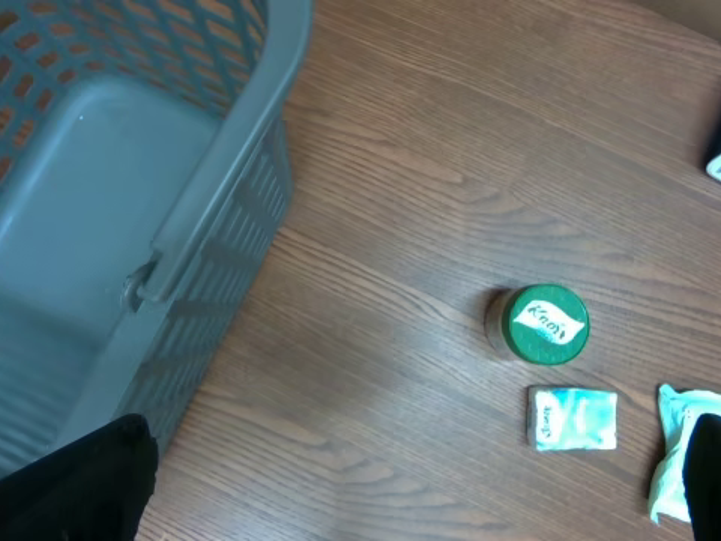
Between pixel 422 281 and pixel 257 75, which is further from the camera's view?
pixel 422 281

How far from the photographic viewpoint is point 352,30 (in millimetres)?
501

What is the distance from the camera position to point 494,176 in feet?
1.569

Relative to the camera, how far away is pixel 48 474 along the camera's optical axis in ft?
0.236

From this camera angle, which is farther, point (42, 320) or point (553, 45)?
point (553, 45)

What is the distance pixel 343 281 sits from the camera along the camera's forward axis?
18.55 inches

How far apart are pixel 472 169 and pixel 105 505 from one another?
1.469 feet

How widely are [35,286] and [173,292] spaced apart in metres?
0.326

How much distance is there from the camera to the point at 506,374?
456mm

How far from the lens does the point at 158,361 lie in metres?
0.278

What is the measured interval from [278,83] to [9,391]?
0.407m

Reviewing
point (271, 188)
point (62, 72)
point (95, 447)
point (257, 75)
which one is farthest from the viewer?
point (62, 72)

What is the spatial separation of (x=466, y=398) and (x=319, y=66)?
359 millimetres

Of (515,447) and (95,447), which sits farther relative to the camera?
(515,447)

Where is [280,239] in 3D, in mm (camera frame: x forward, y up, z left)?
(478, 30, 77)

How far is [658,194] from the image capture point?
47.1cm

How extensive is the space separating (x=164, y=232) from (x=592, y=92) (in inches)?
18.03

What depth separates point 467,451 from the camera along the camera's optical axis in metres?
0.450

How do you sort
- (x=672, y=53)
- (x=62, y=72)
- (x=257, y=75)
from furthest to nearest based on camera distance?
(x=672, y=53), (x=62, y=72), (x=257, y=75)

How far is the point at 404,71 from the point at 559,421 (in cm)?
36.9

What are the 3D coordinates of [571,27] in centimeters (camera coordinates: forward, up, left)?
(49.4, 25.4, -22.1)

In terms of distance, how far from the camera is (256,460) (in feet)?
1.495

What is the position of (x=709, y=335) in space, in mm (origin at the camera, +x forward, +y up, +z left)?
(453, -64, -343)
